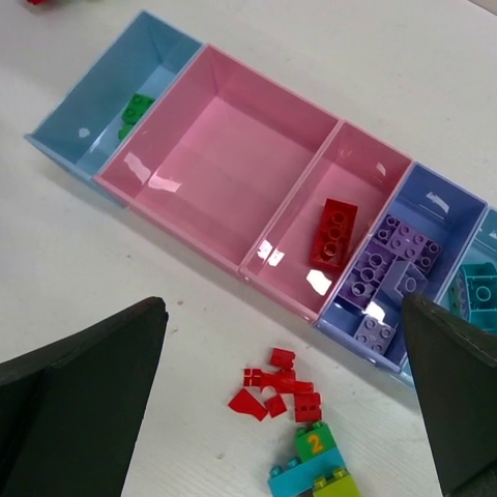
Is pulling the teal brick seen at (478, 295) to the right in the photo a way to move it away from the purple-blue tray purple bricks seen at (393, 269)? Yes
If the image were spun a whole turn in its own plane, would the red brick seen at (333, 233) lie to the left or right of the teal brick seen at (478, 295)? Left
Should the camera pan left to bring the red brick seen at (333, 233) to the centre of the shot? No
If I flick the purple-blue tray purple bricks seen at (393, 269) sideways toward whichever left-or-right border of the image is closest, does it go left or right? Right
